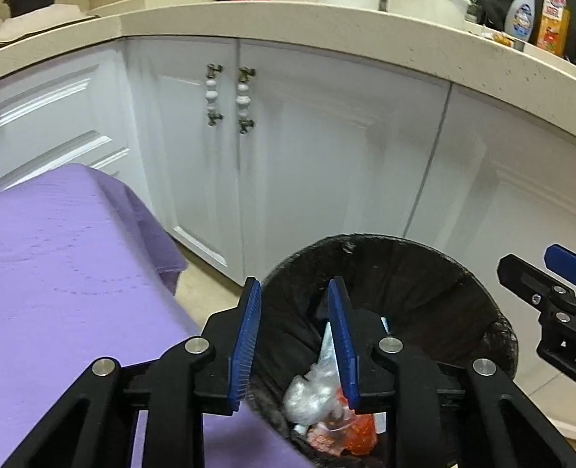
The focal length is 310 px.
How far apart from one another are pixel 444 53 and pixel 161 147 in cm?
69.0

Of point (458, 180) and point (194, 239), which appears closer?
point (458, 180)

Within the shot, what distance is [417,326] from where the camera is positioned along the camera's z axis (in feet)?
1.228

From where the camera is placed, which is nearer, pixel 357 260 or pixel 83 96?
pixel 357 260

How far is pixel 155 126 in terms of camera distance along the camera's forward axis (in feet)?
2.323

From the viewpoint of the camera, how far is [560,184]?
27.0cm

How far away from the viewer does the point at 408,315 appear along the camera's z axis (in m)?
0.386

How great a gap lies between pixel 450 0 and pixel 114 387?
2.142ft

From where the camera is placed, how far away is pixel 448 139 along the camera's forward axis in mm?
345

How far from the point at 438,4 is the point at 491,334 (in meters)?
0.537

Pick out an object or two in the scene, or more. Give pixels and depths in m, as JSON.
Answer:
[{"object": "worktop", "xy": [42, 268], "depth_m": 0.198}]

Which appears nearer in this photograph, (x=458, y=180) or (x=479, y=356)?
(x=479, y=356)

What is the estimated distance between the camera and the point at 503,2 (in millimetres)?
522

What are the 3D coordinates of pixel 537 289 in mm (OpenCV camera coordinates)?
(121, 30, 114)

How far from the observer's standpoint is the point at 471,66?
0.834 feet

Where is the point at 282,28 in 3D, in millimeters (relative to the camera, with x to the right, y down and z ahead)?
(-10, -279, 358)

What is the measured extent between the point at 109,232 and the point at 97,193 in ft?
0.250

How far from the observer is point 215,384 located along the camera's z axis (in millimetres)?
69
